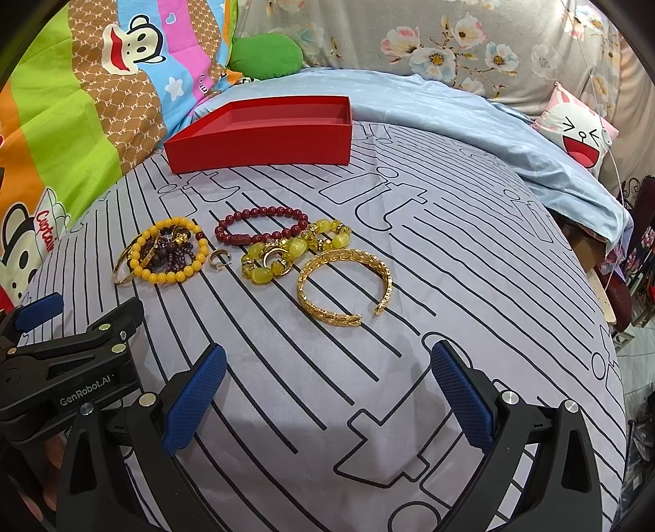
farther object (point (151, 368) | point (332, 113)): point (332, 113)
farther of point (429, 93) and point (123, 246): point (429, 93)
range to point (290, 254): 16.6 cm
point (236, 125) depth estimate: 40.9 cm
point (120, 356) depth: 7.3 cm
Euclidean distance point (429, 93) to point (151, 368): 103.1 cm
